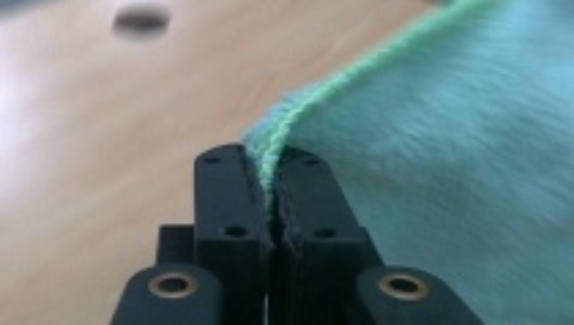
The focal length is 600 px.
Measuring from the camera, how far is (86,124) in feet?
1.32

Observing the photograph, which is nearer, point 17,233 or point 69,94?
point 17,233

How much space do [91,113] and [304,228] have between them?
1.179ft

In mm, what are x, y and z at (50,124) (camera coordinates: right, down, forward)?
(-164, -27, 399)

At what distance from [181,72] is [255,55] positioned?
65 mm

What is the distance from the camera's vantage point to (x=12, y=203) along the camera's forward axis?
0.34 meters

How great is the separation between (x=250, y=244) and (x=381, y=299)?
0.02 m

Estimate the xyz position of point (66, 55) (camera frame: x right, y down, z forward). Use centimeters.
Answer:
(-17.5, -8.5, 46.1)

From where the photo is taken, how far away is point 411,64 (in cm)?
14.5

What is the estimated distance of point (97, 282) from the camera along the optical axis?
306 millimetres

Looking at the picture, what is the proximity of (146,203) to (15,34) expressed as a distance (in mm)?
227

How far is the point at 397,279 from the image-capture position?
0.08 meters

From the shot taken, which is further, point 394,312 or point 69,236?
point 69,236

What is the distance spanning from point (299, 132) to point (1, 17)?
1.497 feet

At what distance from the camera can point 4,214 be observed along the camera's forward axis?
333 millimetres

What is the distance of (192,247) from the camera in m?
0.10

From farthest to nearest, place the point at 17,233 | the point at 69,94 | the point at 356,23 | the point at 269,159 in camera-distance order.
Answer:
the point at 356,23
the point at 69,94
the point at 17,233
the point at 269,159

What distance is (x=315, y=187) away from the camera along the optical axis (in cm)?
10.1

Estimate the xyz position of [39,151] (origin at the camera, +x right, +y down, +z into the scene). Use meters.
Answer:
(-0.163, -0.007, 0.376)

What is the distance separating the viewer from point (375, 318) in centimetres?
6.7

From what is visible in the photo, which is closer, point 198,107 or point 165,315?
point 165,315

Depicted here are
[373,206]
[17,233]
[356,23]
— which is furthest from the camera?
[356,23]

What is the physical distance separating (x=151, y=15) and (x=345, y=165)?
1.402ft
